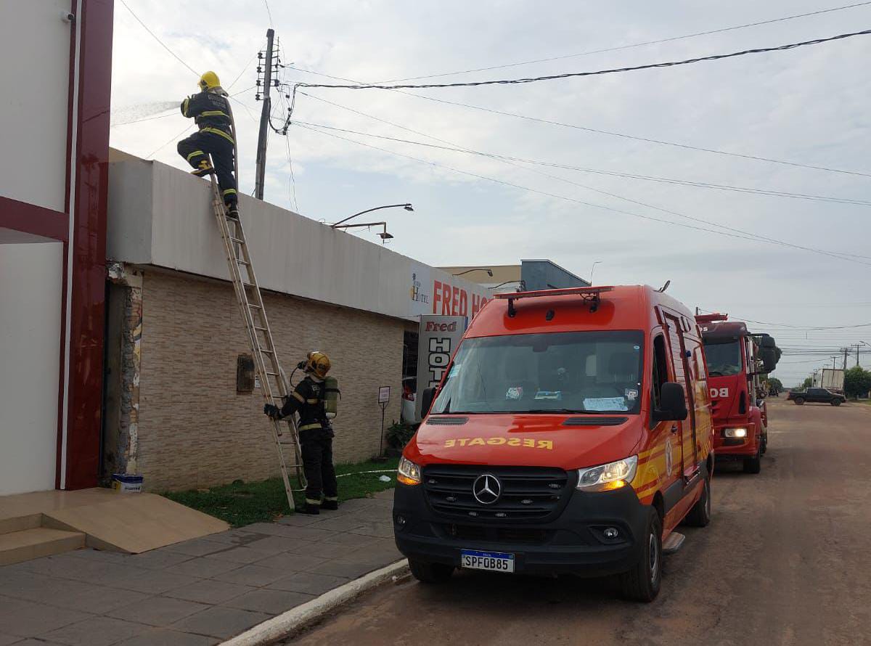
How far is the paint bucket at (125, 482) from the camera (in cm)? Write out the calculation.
Edges: (111, 482), (143, 484)
Physical size ≈ 37.1 cm
Size in the image = √((143 − 111)² + (484 − 482)²) = 32 px
Focal length ≈ 770 px
Depth = focal length × physical size / size in the image = 770 × 37.1 / 32 = 892.7 cm
